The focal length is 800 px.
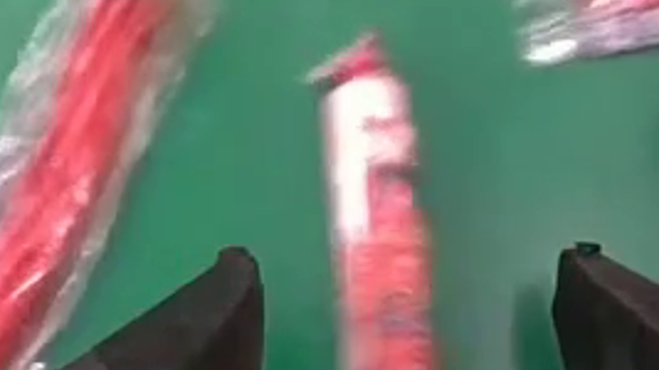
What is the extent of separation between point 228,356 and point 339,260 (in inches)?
1.68

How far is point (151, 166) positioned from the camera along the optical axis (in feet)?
0.443

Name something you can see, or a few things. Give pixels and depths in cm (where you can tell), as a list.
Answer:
- clear-wrapped red candy [40, 220]
- red-and-white bar [381, 247]: 11.6 cm

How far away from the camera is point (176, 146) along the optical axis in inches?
5.35

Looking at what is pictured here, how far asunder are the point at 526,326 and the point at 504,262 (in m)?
0.010

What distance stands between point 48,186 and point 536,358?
3.26 inches

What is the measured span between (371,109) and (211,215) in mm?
31

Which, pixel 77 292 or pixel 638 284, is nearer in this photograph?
pixel 638 284

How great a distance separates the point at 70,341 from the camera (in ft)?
0.413

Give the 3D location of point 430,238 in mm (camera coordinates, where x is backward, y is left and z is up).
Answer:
(-126, -16, -8)

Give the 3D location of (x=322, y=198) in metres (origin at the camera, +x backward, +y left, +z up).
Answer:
(-0.130, 0.001, -0.002)

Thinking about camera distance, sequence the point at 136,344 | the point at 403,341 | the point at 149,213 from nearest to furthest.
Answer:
1. the point at 136,344
2. the point at 403,341
3. the point at 149,213

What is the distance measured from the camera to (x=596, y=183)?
0.414 feet

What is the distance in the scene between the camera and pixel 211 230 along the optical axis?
0.426 feet

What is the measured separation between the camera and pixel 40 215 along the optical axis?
132 millimetres

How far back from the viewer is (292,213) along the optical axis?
0.129m

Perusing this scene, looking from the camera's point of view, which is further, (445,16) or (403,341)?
(445,16)

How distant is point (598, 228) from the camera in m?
0.124
